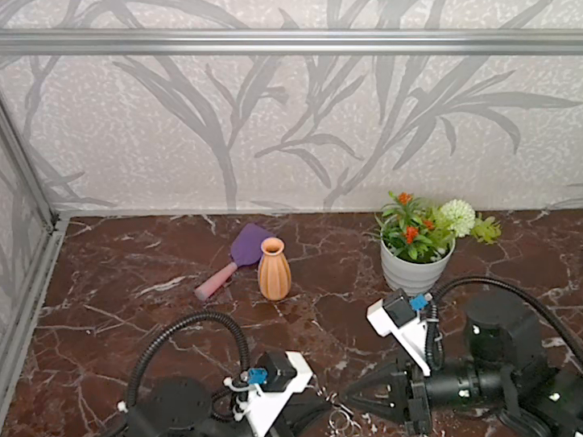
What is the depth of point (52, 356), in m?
1.021
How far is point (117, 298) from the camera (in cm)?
110.5
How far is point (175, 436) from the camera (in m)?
0.518
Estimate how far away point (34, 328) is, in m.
1.062
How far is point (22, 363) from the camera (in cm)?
102.3
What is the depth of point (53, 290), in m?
1.115
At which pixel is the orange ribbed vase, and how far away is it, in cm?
(274, 277), 103.4 cm
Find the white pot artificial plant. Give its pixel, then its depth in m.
(416, 240), 0.989 m
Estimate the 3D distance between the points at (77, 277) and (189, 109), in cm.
38.4
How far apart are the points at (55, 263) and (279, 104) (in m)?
0.535
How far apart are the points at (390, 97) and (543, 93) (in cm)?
27.3
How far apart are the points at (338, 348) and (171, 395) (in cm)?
52.4
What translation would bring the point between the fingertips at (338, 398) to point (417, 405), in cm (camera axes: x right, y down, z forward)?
7.9, -0.6, -5.9
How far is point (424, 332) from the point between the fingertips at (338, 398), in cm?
12.7
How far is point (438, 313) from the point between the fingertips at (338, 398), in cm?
15.1
